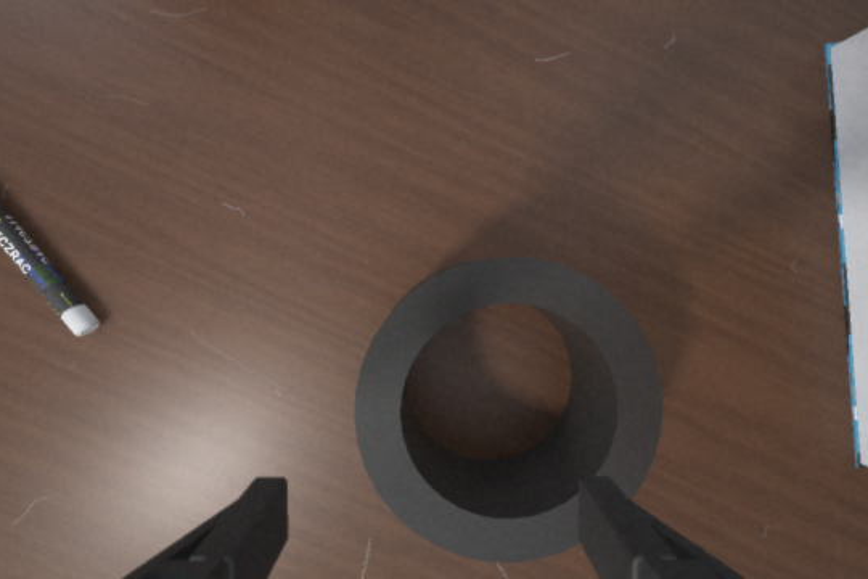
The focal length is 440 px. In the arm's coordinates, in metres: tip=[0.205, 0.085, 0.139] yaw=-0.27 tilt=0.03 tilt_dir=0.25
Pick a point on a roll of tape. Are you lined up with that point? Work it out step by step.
Roll of tape: pixel (536, 478)
Where the gripper would land: (427, 381)
Gap right in the image ≈ 0.044 m
Gap up in the image ≈ -0.034 m
Image right, in the arm's axes = (cos(yaw), sin(yaw)) = (cos(-0.27), sin(-0.27)) = (0.964, -0.267)
Image up, in the arm's axes = (-sin(yaw), cos(yaw)) = (0.267, 0.964)
Move = gap right · image right + gap up · image up = 0.044 · (0.964, -0.267) + (-0.034) · (0.267, 0.964) = (0.033, -0.045) m
Target = tip + move = (0.205, 0.085) + (0.033, -0.045) = (0.238, 0.040) m
Length of the move = √(0.033² + (-0.045)²) = 0.056 m
Lined up (within 0.02 m)? 0.056 ≥ 0.02, so no
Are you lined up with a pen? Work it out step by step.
Pen: pixel (7, 234)
Where the gripper would land: (427, 381)
Gap right in the image ≈ -0.175 m
Gap up in the image ≈ 0.066 m
Image right, in the arm's axes = (cos(yaw), sin(yaw)) = (cos(-0.27), sin(-0.27)) = (0.964, -0.267)
Image up, in the arm's axes = (-sin(yaw), cos(yaw)) = (0.267, 0.964)
Move = gap right · image right + gap up · image up = -0.175 · (0.964, -0.267) + 0.066 · (0.267, 0.964) = (-0.151, 0.110) m
Target = tip + move = (0.205, 0.085) + (-0.151, 0.110) = (0.054, 0.195) m
Length of the move = √((-0.151)² + 0.110²) = 0.187 m
Lined up (within 0.02 m)? 0.187 ≥ 0.02, so no
